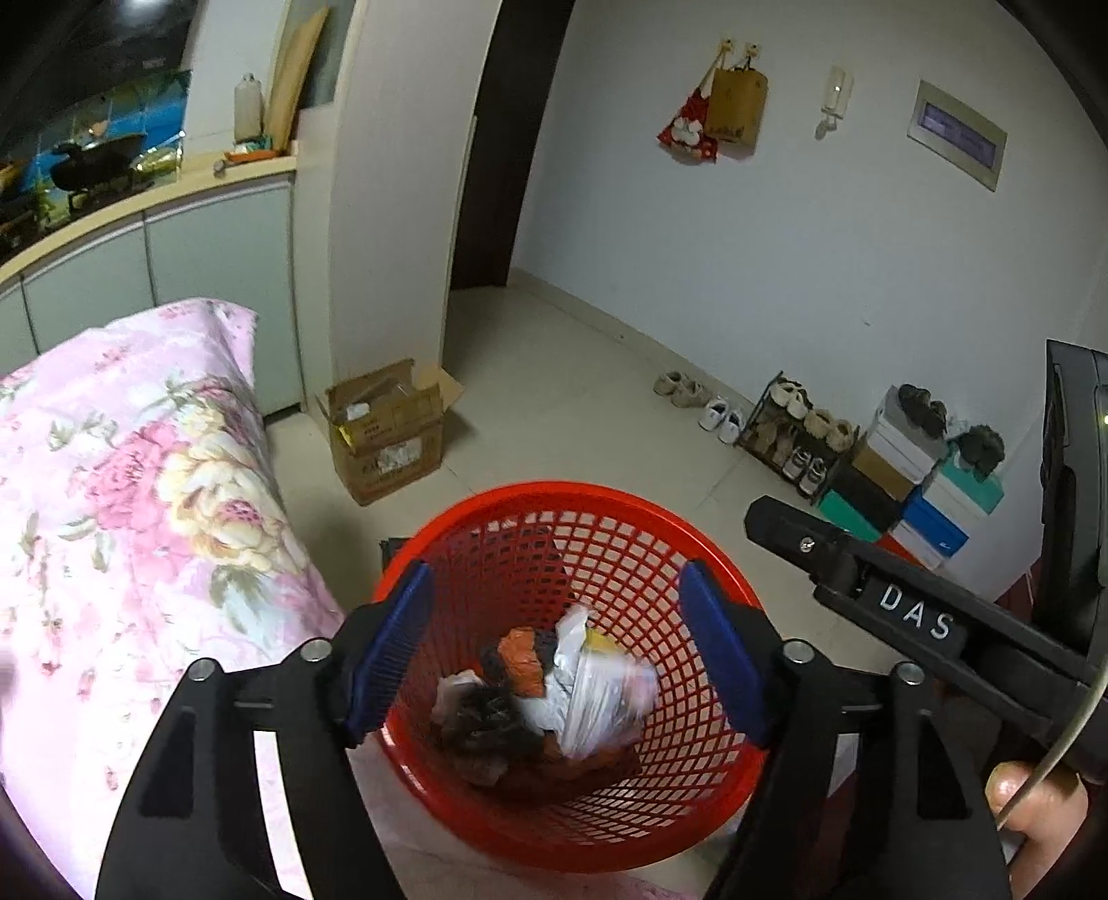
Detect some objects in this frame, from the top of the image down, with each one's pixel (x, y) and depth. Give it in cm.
- shoe: [667, 383], 166.2 cm
- shoe: [690, 392], 163.4 cm
- shoe: [781, 392], 137.2 cm
- shoe: [798, 408], 134.7 cm
- shoe: [715, 411], 158.8 cm
- shoe: [817, 423], 130.5 cm
- brown cardboard box: [386, 426], 90.7 cm
- shoe: [730, 430], 153.0 cm
- shoe: [766, 432], 146.6 cm
- shoe rack: [771, 435], 144.9 cm
- shoe: [839, 438], 126.8 cm
- shoe: [784, 443], 141.6 cm
- brown cardboard box: [869, 462], 121.9 cm
- shoe: [796, 465], 139.9 cm
- shoe: [816, 472], 135.6 cm
- red plastic basket: [501, 559], 25.2 cm

